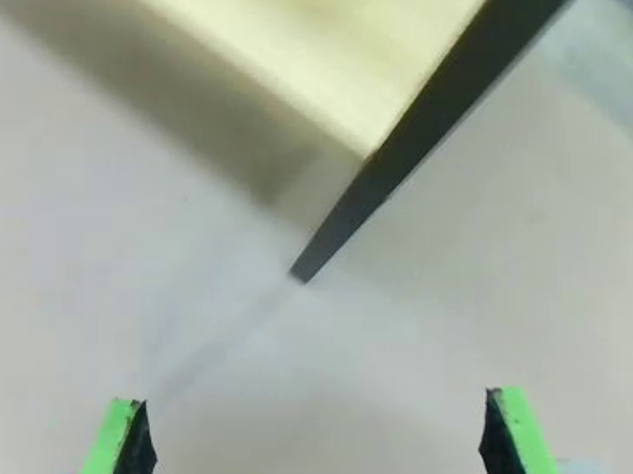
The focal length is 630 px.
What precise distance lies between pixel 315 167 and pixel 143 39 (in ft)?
0.403

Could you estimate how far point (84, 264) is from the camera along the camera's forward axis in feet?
0.997

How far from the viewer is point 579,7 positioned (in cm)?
146.5

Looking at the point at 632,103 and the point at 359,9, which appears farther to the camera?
the point at 632,103

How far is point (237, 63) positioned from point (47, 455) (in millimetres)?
227

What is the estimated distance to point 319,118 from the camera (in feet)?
0.545

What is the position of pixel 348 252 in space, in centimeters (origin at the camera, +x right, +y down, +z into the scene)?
(1.7, 0.8, 32.8)

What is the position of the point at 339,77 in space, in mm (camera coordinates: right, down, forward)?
(7, -44, 169)

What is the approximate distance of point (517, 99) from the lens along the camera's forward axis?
36.5cm

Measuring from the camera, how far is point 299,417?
308mm

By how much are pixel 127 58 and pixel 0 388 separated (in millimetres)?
192

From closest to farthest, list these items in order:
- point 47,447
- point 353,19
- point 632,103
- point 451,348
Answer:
point 353,19, point 47,447, point 451,348, point 632,103

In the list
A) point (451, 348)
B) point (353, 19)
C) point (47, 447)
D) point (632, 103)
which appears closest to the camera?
point (353, 19)

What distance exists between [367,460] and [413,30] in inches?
8.70

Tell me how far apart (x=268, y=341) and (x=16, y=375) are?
0.430ft

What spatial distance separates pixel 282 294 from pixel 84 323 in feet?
0.336

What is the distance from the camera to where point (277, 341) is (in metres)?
0.314

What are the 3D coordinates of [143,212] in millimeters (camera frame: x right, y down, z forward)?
(-89, -12, 314)

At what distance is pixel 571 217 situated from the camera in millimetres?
356

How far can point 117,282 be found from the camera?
30.5 cm

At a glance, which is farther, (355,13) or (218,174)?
(218,174)

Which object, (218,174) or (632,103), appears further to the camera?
(632,103)

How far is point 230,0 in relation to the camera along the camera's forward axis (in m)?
0.168
